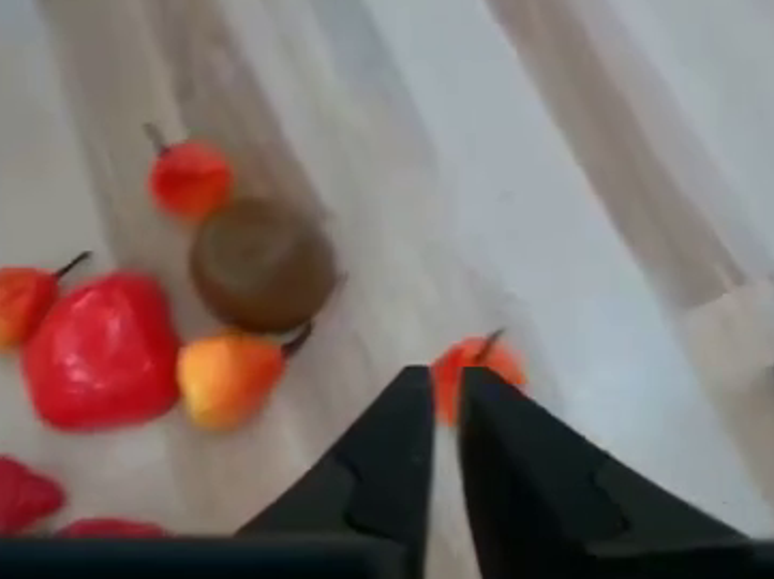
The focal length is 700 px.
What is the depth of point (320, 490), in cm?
6.6
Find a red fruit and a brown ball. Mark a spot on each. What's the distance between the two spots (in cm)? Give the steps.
Red fruit: at (101, 350), depth ~ 23.5 cm
Brown ball: at (262, 260), depth ~ 23.0 cm
Gap across the image ~ 6.3 cm
Depth gap = 23.5 - 23.0 = 0.5 cm
Distance = sqrt(gap across the image**2 + depth gap**2) = sqrt(6.3**2 + 0.5**2) = 6.3 cm
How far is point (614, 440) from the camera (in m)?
0.227
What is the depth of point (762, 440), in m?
0.221
